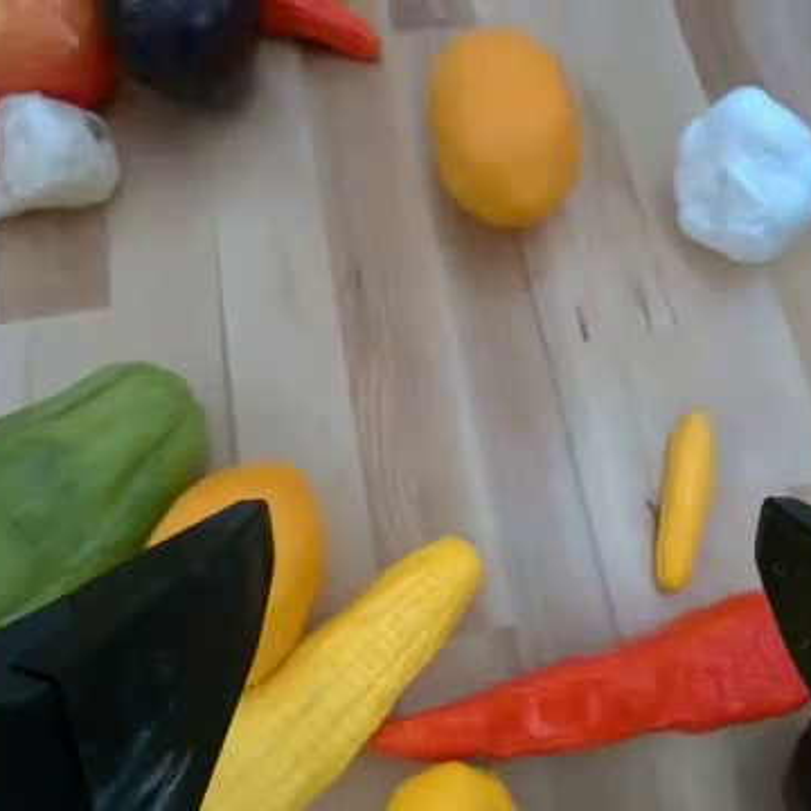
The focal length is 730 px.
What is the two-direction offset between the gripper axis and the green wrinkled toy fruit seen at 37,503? 0.129 m to the left, 0.043 m down
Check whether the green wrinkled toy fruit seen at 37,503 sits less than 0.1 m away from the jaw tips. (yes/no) No
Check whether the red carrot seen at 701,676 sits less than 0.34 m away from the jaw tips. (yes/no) Yes
